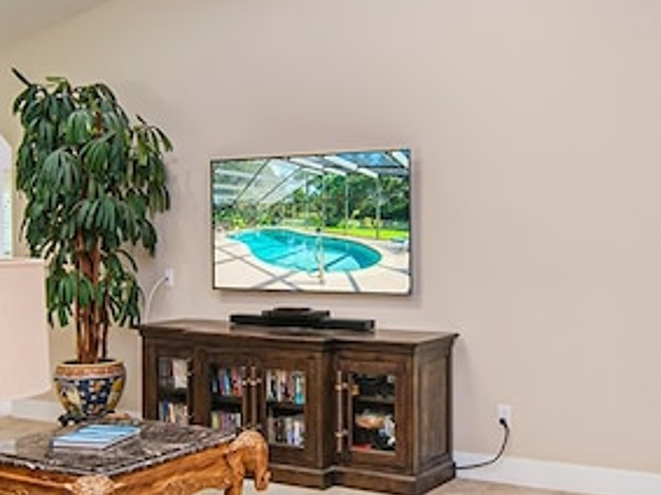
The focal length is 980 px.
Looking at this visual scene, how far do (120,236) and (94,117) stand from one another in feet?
2.40

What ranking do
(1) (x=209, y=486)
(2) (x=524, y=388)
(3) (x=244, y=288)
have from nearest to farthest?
(1) (x=209, y=486) → (2) (x=524, y=388) → (3) (x=244, y=288)

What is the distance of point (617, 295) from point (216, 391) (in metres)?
2.27

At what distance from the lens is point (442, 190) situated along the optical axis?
17.3ft

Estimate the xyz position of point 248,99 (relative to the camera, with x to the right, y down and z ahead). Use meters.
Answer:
(-0.49, -0.90, 6.02)

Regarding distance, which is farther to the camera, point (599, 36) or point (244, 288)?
point (244, 288)

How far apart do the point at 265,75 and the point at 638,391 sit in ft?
9.43

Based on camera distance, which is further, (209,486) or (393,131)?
(393,131)

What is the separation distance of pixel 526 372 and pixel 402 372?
2.18ft

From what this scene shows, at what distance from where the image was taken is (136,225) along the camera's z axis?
6.08 m

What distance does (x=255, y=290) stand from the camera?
234 inches

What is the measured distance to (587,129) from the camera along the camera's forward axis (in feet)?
15.7

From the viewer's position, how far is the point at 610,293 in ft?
15.5

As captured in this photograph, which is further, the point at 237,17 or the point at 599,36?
the point at 237,17

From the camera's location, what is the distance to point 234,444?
4.24 metres

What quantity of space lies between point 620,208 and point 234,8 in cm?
273

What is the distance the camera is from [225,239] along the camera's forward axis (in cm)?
604

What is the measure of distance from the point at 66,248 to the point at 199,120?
112cm

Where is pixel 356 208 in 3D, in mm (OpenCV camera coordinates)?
(150, -215, 5461)

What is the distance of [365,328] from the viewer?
5238 millimetres

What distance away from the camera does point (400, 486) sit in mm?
4830

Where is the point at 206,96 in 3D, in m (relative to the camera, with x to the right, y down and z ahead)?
(-0.76, -0.94, 6.21)

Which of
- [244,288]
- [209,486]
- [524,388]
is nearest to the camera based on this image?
[209,486]
